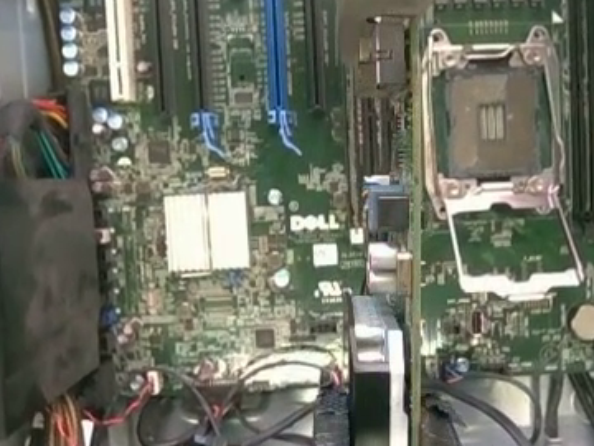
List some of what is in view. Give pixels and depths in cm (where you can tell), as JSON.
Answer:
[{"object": "motherboard", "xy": [221, 225], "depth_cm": 35.8}, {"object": "gpu", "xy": [380, 355]}]

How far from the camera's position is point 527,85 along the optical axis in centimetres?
34.5

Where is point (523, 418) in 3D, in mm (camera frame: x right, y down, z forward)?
(135, 116, 376)

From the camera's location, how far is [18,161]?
0.964 feet

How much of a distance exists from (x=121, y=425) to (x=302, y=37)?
23.5 centimetres

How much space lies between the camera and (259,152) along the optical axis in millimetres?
357

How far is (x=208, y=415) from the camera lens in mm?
362

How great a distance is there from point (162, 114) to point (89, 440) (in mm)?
171

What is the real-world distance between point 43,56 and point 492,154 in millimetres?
245

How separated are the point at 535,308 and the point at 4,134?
0.929 ft

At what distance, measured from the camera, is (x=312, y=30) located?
13.72 inches

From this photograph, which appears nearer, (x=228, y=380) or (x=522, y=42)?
(x=522, y=42)

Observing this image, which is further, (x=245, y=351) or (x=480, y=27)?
(x=245, y=351)

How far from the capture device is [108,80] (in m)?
0.356

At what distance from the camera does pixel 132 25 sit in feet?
1.166

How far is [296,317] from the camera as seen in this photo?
365mm

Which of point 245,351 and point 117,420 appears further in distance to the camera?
point 245,351

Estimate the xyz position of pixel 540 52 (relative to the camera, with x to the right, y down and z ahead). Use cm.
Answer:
(13.3, -9.3, 34.3)
